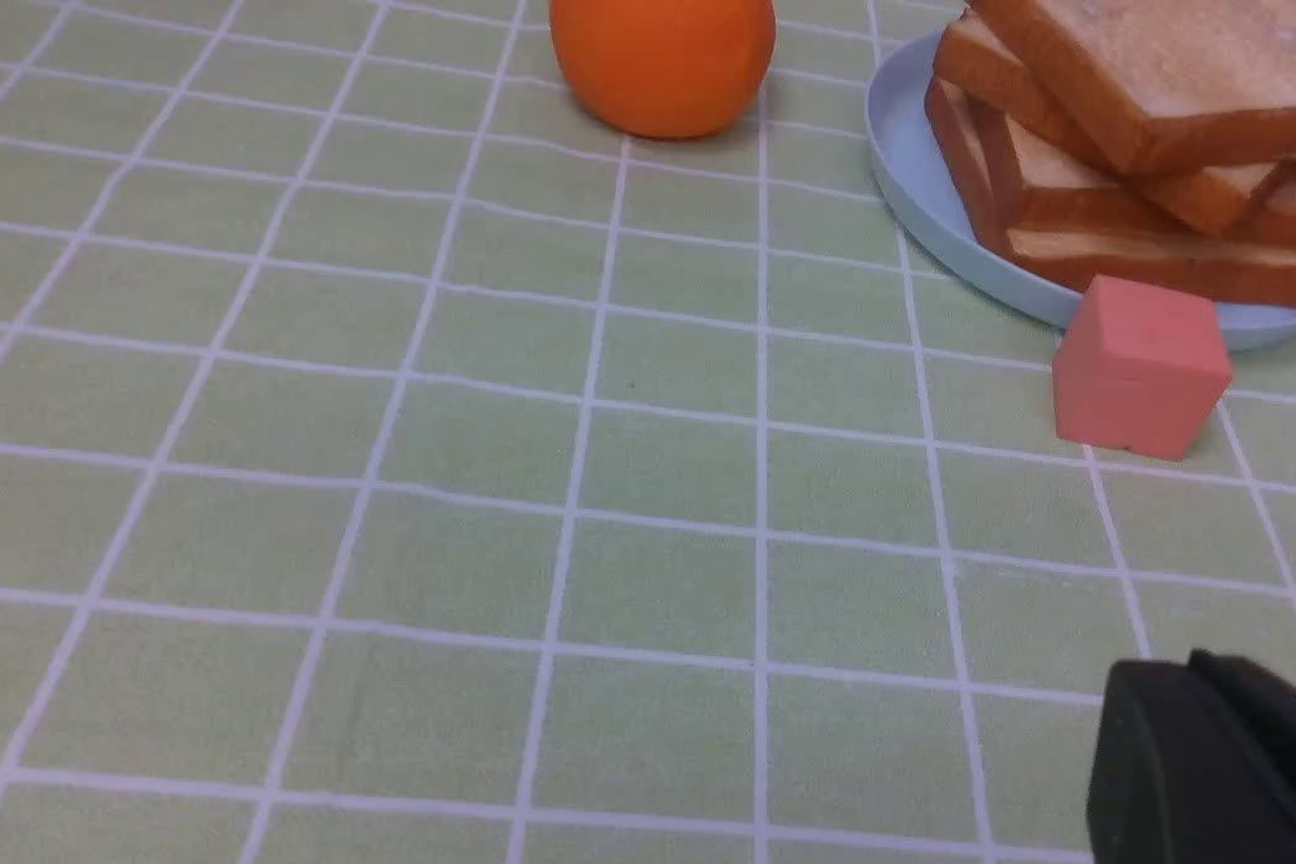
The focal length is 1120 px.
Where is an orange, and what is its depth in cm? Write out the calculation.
Location: (664, 60)
Edges: (562, 69), (766, 69)
Apparent span = 766 - 562 = 204 px
Actual span ≈ 6.9 cm
Distance = focal length · actual span / apparent span = 1120 · 6.9 / 204 = 37.9 cm
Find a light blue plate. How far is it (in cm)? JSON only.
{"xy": [908, 163], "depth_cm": 40.8}
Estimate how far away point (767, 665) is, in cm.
25.5
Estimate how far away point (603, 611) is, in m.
0.26
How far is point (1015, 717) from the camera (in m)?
0.26
